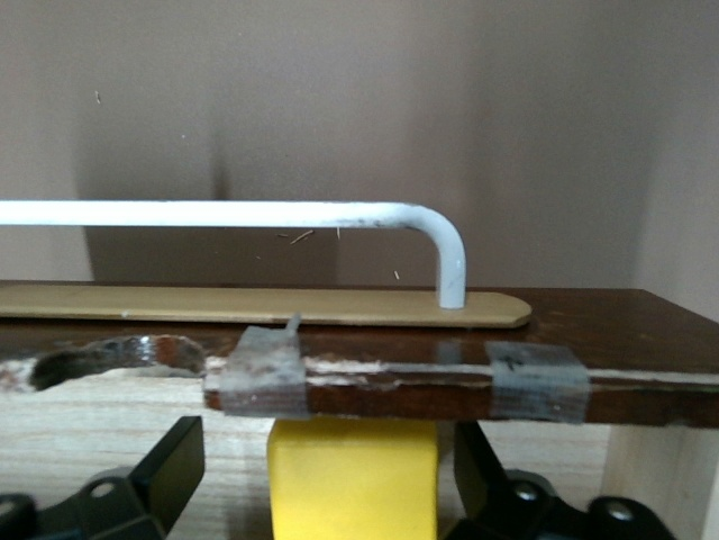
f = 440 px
wrist camera vertical offset from the gripper axis to the white handle at pixel <16, 213>
In centimeters, please. Roughly is fine. Up by 8 cm
To get my fingers lined up with the white handle at pixel <16, 213>, which way and how far do I move sideways (centimeters)? Roughly is fine. Left by 9 cm
Hey, is the block at pixel <351, 478> within 2 cm of your fingertips right now? No
